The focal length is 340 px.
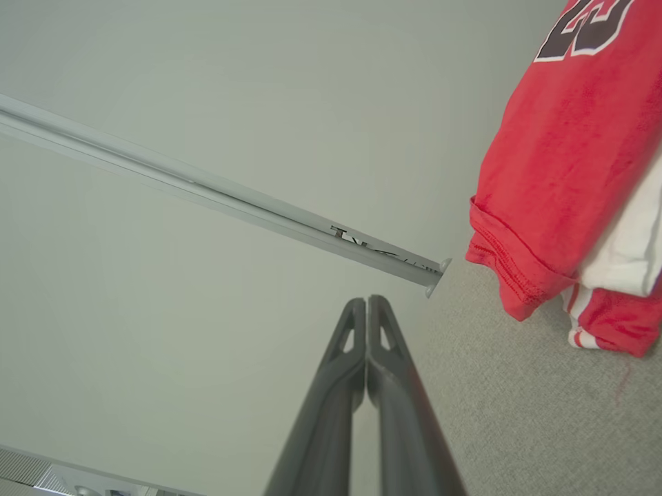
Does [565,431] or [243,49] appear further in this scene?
[243,49]

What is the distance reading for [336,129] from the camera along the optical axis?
26.33 inches

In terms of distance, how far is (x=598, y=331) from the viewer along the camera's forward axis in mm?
159

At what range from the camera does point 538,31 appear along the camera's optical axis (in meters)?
0.58

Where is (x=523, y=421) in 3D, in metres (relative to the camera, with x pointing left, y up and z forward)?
(-0.120, -0.109, 0.194)

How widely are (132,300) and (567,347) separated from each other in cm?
88.7

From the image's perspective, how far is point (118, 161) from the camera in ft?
2.33

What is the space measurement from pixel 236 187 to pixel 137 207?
21.4 cm

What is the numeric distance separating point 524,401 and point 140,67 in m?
0.78

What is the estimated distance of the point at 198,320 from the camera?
84.3 centimetres

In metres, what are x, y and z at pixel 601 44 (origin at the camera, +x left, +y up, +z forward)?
(-0.141, 0.107, 0.169)

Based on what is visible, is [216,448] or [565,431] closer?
[565,431]

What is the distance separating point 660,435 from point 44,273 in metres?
1.06

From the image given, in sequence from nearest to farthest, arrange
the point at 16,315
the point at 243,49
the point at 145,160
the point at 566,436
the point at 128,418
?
the point at 566,436 < the point at 243,49 < the point at 145,160 < the point at 16,315 < the point at 128,418

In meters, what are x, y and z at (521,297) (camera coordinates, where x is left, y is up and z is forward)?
(-0.107, -0.028, 0.181)

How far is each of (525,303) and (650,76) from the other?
11.8cm

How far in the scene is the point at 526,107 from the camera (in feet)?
0.76

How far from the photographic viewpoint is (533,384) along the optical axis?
0.20 m

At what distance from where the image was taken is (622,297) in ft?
0.50

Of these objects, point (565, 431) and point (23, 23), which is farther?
point (23, 23)

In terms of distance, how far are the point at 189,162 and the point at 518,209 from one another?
65.9 centimetres

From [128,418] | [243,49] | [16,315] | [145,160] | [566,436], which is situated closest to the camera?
[566,436]

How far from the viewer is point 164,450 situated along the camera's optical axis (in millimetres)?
1003
